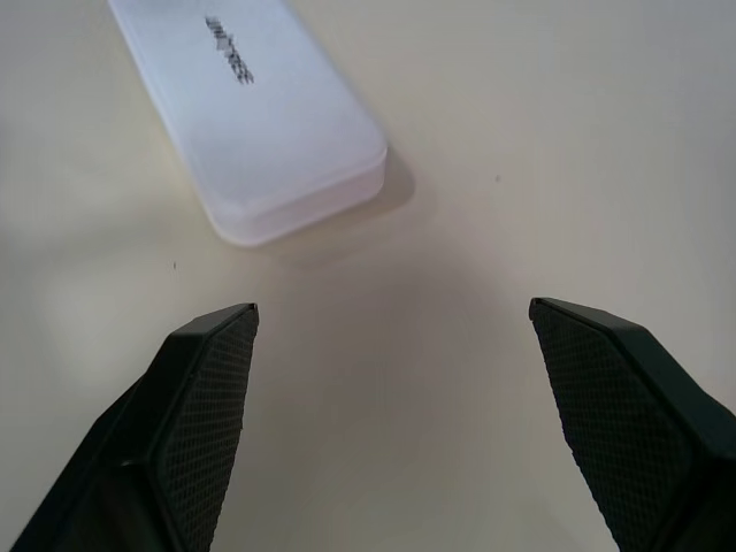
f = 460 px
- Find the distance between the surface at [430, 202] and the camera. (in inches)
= 7.2
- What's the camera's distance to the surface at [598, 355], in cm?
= 7.4
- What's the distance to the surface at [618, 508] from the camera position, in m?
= 0.069
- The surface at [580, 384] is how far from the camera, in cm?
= 8.1
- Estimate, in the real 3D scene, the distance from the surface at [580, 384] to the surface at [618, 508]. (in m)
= 0.020
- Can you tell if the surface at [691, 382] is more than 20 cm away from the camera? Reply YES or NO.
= NO.
